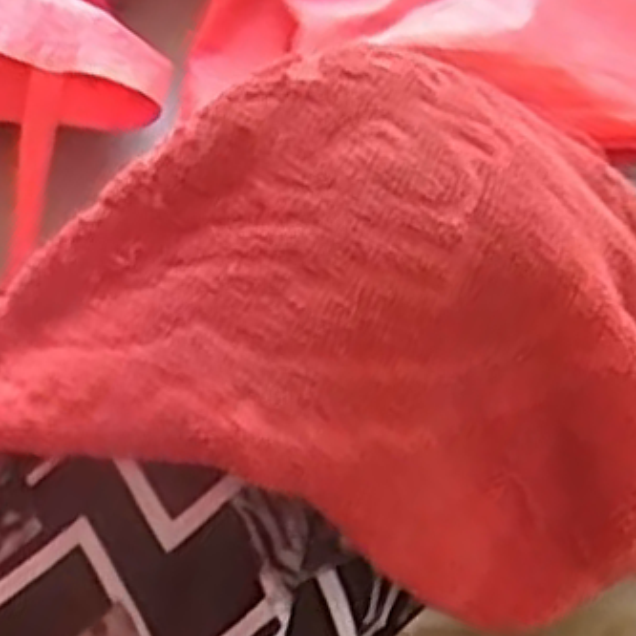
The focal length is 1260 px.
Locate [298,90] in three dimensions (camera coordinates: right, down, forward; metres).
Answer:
(-0.005, -0.062, 0.351)

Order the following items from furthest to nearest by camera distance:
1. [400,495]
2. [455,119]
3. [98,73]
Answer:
[98,73] > [455,119] > [400,495]

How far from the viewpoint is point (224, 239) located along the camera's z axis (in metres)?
0.34

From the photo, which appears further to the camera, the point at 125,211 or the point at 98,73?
the point at 98,73

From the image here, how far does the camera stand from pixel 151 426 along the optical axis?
0.32m

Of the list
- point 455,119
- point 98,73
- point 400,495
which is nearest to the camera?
point 400,495

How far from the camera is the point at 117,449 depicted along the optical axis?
1.086 feet

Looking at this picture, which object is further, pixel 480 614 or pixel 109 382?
pixel 480 614

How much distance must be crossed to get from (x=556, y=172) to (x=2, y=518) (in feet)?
0.60

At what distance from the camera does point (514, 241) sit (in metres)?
0.33

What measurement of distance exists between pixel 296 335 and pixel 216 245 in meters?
0.04

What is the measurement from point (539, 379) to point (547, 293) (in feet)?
0.08

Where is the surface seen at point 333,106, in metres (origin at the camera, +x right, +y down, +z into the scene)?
(0.004, -0.058, 0.347)

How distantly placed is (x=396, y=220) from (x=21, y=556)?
13.4 cm

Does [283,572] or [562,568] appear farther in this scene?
[562,568]

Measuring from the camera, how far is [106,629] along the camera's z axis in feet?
1.09

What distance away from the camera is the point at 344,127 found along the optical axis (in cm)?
34.1

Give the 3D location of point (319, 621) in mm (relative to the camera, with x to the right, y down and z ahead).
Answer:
(1, 82, 339)

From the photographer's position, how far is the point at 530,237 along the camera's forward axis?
1.076 feet

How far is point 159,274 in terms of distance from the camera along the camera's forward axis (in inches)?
13.61

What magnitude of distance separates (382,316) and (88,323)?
3.37 inches

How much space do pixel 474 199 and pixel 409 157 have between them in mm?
21

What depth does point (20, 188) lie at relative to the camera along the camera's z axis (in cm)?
93.4
